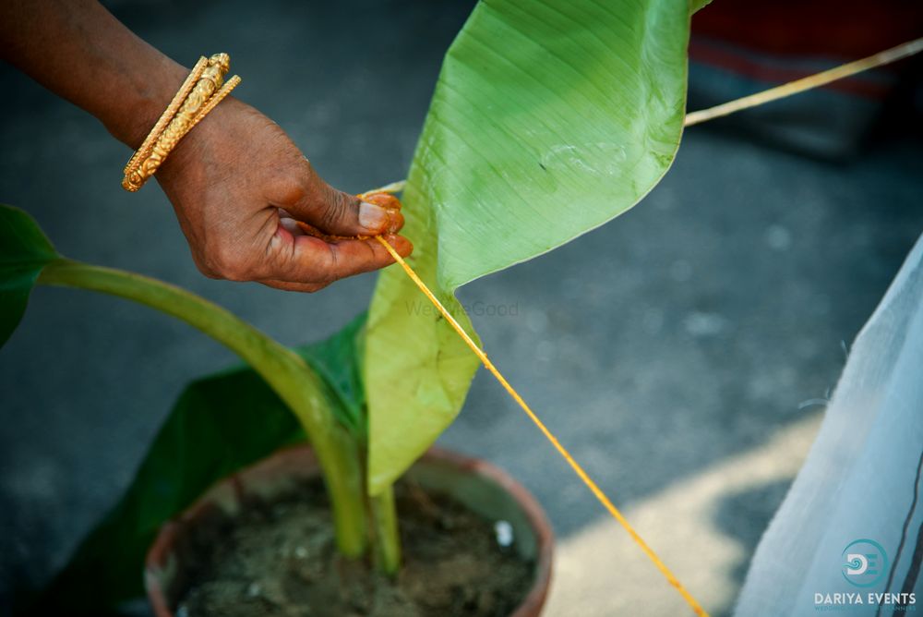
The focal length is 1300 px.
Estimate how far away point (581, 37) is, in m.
0.527
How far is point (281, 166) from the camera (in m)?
0.531
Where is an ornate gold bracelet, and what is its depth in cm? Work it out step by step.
Position in the image: (181, 116)
Opposite edges: (124, 187), (229, 57)
Apparent size = √((229 − 124)² + (187 − 57)²) = 167 px
True size ≈ 6.7 cm
Depth = focal length × true size ÷ apparent size = 1300 × 6.7 ÷ 167 = 52.2 cm
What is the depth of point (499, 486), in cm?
71.4
